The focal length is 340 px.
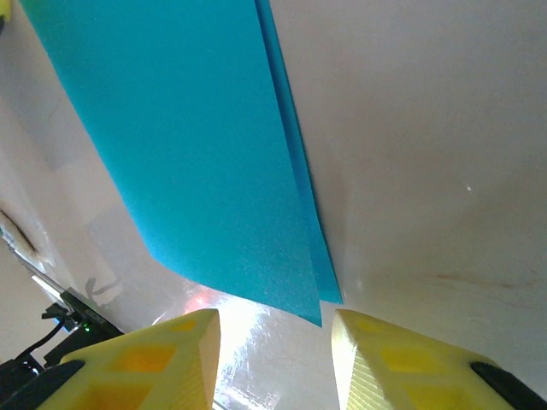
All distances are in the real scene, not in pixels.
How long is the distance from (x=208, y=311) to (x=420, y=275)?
0.175 feet

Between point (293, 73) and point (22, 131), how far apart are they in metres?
0.189

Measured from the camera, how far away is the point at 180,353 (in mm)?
68

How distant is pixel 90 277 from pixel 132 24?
28.2cm

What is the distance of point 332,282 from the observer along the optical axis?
9.5 centimetres

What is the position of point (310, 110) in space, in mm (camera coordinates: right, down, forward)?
(8, -19, 69)

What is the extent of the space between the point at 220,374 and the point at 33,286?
59.0 cm

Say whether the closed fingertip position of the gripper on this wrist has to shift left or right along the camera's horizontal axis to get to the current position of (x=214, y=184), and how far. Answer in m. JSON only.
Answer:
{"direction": "left", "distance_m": 0.019}

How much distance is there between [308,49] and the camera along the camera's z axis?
0.062 m

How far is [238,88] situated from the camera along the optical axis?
0.249 feet

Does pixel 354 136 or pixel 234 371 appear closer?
pixel 354 136

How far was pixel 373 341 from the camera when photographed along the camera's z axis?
7.2cm

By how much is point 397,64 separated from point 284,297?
85 mm

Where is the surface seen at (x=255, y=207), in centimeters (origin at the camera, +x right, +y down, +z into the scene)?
(-0.5, 0.1, 9.8)

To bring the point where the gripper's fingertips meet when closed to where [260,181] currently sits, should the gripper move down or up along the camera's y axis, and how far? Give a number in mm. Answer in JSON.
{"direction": "up", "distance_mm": 40}

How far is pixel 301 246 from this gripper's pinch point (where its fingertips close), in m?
0.023

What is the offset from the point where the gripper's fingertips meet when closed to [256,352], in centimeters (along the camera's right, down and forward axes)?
(-0.9, 3.8, 6.9)

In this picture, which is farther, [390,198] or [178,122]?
[178,122]

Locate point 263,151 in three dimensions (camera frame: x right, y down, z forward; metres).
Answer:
(-0.002, -0.013, 0.083)

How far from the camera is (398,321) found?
8.9 centimetres

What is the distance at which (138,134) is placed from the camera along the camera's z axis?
11.3cm

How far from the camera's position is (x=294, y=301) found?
114mm

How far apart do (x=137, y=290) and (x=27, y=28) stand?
167 millimetres

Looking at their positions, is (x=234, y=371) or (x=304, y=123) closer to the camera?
(x=304, y=123)

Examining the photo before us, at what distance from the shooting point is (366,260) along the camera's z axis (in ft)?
0.274

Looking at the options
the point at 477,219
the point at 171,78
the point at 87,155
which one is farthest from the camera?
the point at 87,155

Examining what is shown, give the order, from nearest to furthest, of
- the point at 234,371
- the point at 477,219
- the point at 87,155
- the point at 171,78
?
the point at 477,219 → the point at 171,78 → the point at 87,155 → the point at 234,371
